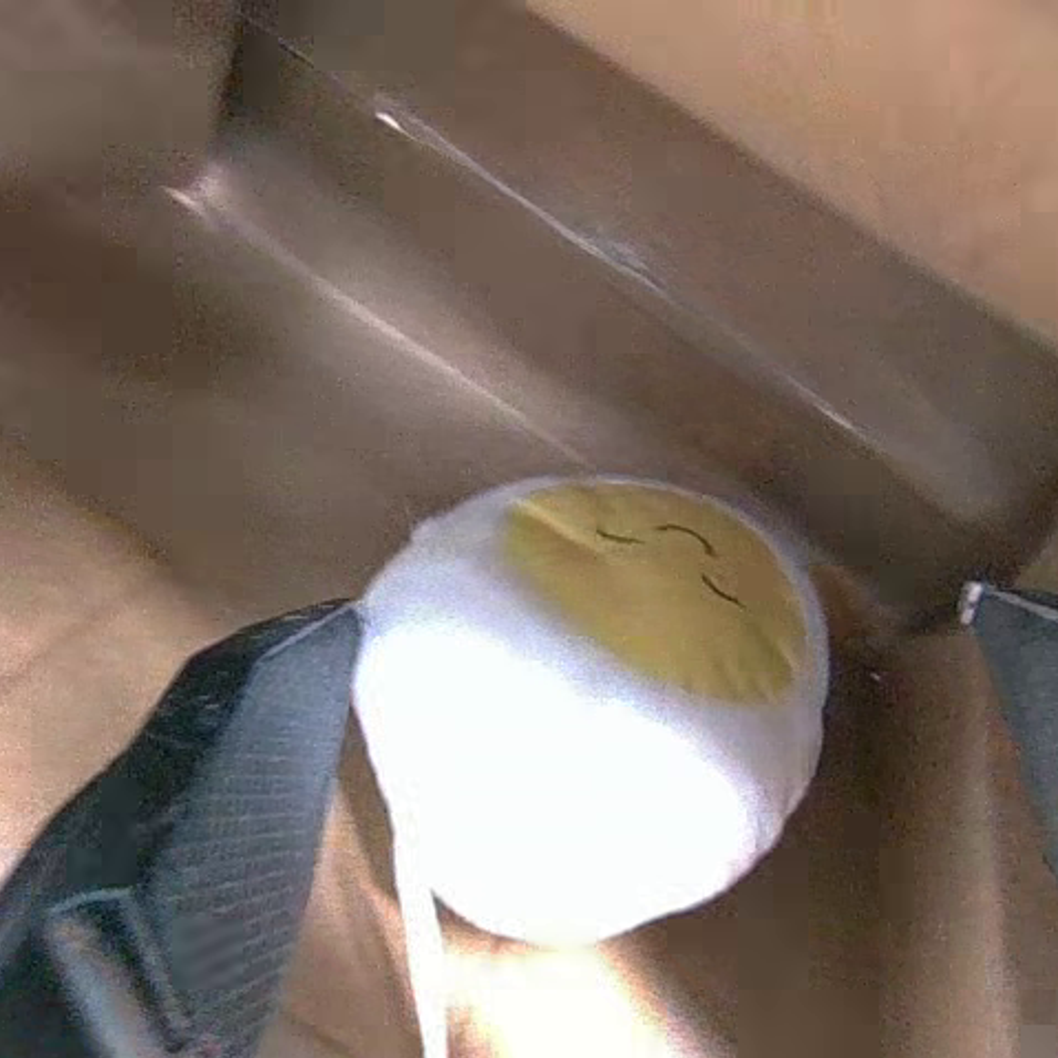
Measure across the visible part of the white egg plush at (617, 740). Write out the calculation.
Real span ≈ 6.0 cm
Endpoints: (381, 790), (824, 698)
Span in the image = √((824 − 381)² + (790 − 698)²) = 452 px
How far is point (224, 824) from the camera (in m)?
0.071
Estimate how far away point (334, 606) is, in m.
0.098
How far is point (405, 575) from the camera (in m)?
0.111
